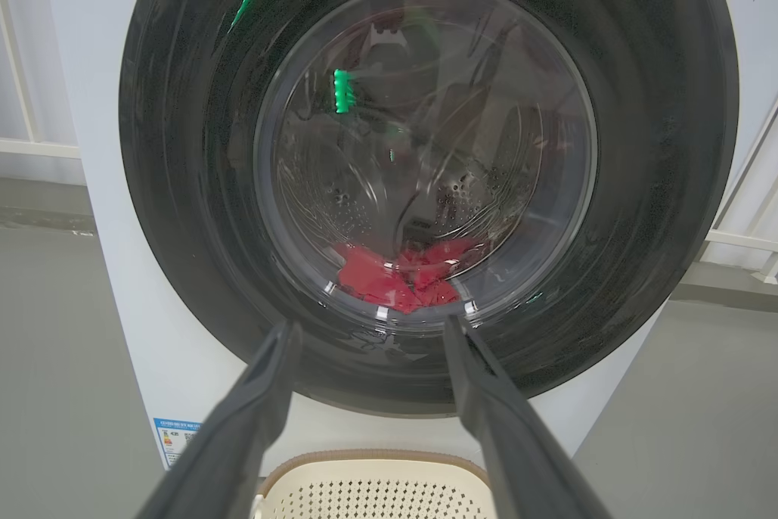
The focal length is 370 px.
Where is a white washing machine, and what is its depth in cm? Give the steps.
Location: (553, 112)
Edge pixels: (100, 236), (703, 236)
Span in the image = 703 − 100 = 603 px
Actual span ≈ 50.2 cm
Depth = focal length × actual span ÷ span in the image = 370 × 50.2 ÷ 603 = 30.8 cm
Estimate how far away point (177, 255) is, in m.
0.31
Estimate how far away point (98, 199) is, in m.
0.30
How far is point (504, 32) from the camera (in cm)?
27.1
